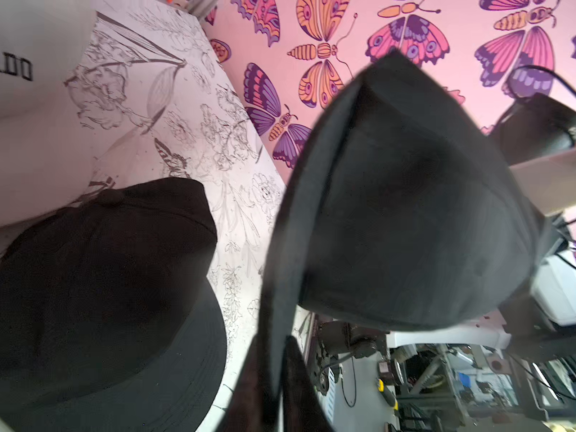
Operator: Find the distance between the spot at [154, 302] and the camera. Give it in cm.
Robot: approx. 16.8 cm
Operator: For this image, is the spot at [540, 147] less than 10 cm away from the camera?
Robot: no
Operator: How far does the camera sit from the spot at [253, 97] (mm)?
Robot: approx. 684 mm
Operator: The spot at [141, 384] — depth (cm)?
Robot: approx. 19.7 cm
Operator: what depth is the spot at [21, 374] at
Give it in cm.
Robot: approx. 12.3 cm
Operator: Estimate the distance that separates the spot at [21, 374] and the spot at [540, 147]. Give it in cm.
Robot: approx. 42.8 cm
